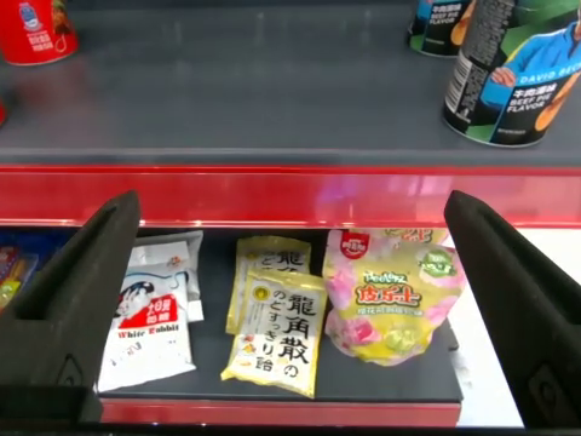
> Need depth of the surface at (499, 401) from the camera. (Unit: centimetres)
From where the picture was taken, the surface at (499, 401) is about 112.0 centimetres away.
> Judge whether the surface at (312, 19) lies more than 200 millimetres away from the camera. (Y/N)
Y
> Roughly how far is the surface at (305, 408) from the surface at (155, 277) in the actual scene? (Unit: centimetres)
From the surface at (305, 408) to the surface at (155, 277) it is 31.1 centimetres.
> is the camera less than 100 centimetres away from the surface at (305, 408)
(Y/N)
Y
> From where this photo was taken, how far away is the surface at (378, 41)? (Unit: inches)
The distance between the lens and the surface at (378, 41) is 15.5 inches.
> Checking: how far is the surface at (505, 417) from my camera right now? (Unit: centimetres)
The range from the camera to the surface at (505, 417) is 108.8 centimetres.
